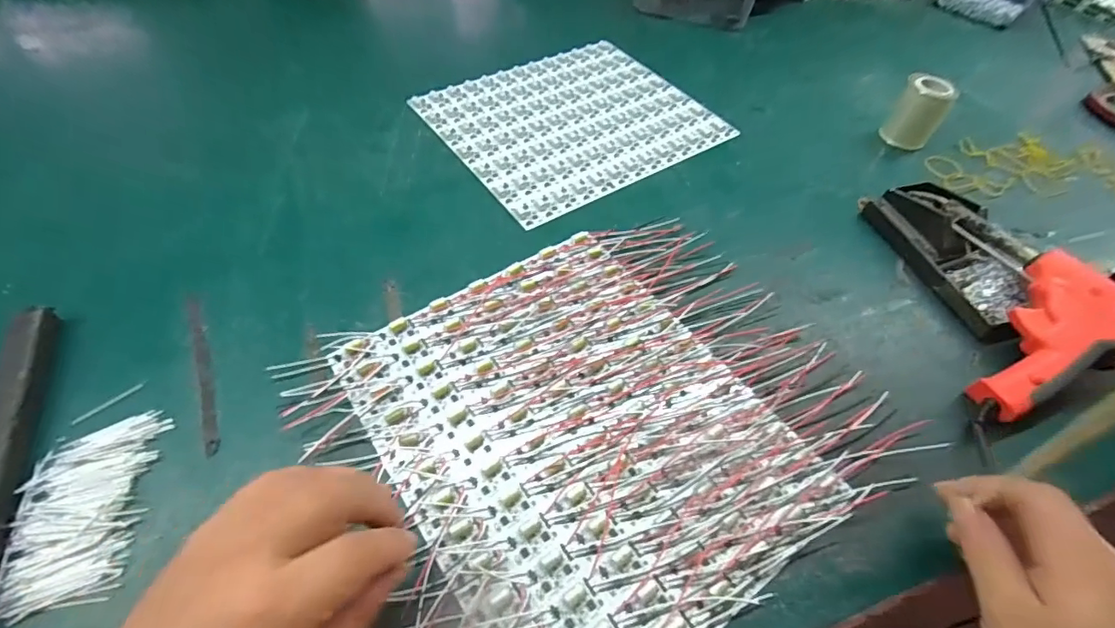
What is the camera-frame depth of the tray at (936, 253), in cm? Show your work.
Edges: (879, 196), (1016, 336)
Real span parallel to the image plane: about 17.4 cm
Apparent span = sqrt((1016 - 879)^2 + (336 - 196)^2) = 196 px
Focal length: about 520 px
Distance = focal length * real span / apparent span = 520 * 17.4 / 196 = 46.2 cm
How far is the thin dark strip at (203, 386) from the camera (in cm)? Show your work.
Edges: (194, 297), (214, 455)
Real span parallel to the image plane: about 11.3 cm
Apparent span = sqrt((214 - 194)^2 + (455 - 297)^2) = 159 px
Distance = focal length * real span / apparent span = 520 * 11.3 / 159 = 37.0 cm
